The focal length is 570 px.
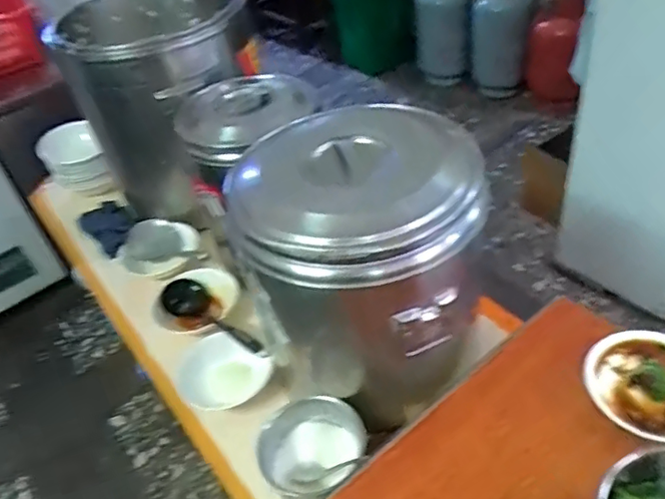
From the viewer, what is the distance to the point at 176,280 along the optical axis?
1.207 m

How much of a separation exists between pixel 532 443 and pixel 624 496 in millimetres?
148

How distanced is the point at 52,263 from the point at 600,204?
5.924 feet

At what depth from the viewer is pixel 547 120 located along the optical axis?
2620 millimetres

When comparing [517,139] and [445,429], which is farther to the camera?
[517,139]

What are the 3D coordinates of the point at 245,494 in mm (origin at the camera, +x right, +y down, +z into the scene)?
(-129, 368, 863)

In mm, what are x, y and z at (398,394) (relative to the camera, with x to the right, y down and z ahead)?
(108, 237, 926)

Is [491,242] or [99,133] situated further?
[491,242]

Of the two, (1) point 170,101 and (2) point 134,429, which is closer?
(1) point 170,101

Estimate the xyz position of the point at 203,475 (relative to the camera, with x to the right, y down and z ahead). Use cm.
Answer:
(-35.3, 62.3, 158.9)

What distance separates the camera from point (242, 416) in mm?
983

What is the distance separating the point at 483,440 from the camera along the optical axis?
77.0 cm

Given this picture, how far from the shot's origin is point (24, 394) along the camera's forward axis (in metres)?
1.826

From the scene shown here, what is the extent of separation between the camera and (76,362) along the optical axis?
6.520 feet

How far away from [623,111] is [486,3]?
4.228 ft

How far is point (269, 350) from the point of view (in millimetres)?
1002

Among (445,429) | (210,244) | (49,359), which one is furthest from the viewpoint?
(49,359)

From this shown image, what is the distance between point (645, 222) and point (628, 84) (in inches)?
16.33

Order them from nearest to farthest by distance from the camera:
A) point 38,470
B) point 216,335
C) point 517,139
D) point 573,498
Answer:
point 573,498, point 216,335, point 38,470, point 517,139

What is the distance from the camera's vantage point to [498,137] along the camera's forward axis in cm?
268.6

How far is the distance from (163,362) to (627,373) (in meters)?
0.848

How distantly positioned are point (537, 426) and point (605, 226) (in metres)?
1.135

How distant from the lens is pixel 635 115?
1606 mm
